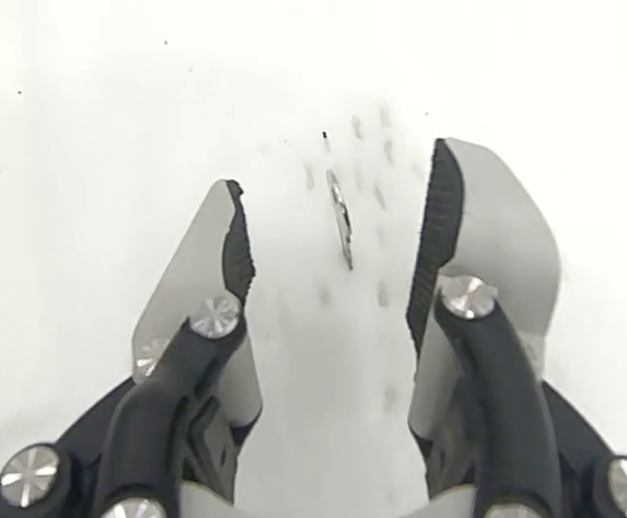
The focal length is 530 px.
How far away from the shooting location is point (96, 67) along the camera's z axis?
0.575 ft

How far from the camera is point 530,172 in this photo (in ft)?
0.535

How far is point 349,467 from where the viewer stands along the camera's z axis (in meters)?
0.152

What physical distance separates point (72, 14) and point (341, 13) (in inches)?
3.92

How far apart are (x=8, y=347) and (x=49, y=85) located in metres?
0.089

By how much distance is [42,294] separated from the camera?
164 millimetres

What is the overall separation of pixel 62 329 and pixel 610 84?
193 millimetres

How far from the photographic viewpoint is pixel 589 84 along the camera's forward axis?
0.548 feet

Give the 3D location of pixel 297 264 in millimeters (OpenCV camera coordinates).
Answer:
(-4, 1, 161)

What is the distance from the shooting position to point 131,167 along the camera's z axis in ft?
0.554

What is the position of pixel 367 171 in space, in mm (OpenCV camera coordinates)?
(19, -28, 165)

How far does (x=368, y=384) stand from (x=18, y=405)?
0.105m

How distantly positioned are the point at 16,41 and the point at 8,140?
0.130 feet

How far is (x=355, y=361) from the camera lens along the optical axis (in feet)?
0.513

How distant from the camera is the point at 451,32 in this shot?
171 mm

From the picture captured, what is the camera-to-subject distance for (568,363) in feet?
0.504

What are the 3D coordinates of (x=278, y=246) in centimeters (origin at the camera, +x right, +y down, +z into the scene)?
(-0.9, -0.4, 16.2)

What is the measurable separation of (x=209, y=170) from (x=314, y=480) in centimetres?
9.7

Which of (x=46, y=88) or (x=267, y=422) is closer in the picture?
(x=267, y=422)
